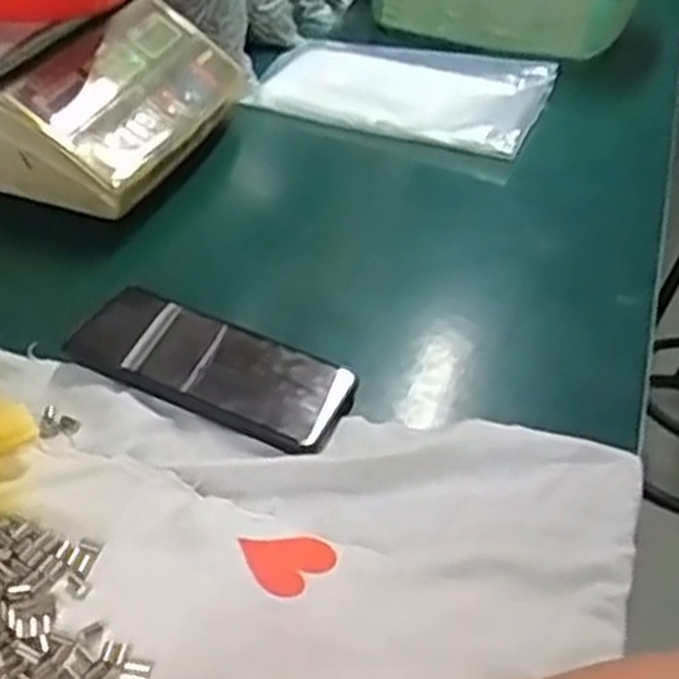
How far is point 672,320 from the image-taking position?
180.7 cm

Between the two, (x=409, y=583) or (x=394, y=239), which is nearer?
(x=409, y=583)

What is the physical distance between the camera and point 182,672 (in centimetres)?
39.2

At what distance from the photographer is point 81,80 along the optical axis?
2.332 feet

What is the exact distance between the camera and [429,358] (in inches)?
24.12

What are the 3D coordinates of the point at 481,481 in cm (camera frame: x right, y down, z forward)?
(7.5, 7.8, 51.8)

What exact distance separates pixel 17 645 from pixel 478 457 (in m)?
0.270

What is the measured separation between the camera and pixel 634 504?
1.698ft

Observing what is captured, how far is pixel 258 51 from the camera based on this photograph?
1.010 meters

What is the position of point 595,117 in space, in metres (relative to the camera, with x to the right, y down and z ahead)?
(0.236, -0.202, 0.975)

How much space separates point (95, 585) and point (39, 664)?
50 mm

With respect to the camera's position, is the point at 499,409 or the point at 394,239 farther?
the point at 394,239

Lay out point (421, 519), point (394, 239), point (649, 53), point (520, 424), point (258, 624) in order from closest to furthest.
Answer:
1. point (258, 624)
2. point (421, 519)
3. point (520, 424)
4. point (394, 239)
5. point (649, 53)

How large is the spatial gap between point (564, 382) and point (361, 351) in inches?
4.96

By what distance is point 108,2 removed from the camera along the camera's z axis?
29.48 inches

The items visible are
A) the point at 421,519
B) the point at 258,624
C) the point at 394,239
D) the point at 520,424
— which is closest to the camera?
the point at 258,624

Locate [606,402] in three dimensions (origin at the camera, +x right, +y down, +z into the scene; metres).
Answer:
(0.154, 0.040, 0.584)

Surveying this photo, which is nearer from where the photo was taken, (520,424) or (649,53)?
(520,424)

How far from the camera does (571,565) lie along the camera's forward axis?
0.476 meters

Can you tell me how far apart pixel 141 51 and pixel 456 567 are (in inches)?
20.80

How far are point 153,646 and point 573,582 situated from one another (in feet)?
0.675

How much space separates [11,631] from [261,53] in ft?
2.460

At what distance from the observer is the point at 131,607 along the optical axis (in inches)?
16.25
